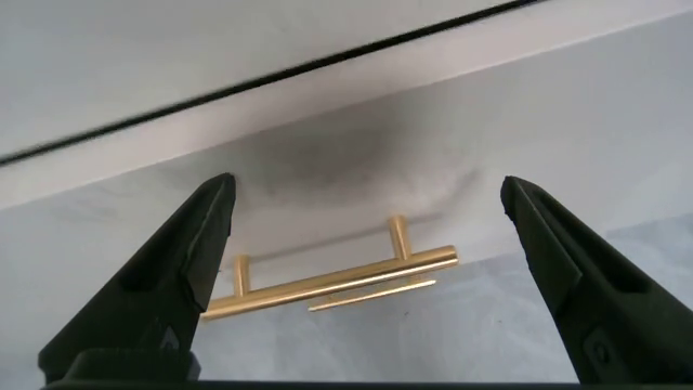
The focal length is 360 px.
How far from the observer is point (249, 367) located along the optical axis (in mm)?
669

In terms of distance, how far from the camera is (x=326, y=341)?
65.5cm

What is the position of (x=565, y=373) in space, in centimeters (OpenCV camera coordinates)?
(33.5, 27.5, 53.4)

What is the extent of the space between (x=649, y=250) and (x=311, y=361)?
0.611 metres

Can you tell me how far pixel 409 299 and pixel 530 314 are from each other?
200 mm

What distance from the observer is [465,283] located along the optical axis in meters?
0.637

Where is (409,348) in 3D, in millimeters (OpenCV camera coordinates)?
(113, 272, 619)

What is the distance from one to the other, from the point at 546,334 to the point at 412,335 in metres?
0.218

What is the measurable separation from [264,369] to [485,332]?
40.5cm

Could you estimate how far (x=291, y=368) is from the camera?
651 mm

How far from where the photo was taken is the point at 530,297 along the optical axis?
0.603 metres

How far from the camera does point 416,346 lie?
618 millimetres

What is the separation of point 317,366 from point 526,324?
0.369 meters

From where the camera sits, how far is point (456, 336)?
60.8 centimetres

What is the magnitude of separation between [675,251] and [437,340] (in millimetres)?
416

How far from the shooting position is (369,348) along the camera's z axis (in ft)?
2.080

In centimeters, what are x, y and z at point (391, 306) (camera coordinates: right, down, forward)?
(8.5, 20.8, 65.1)

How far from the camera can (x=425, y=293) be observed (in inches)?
25.38
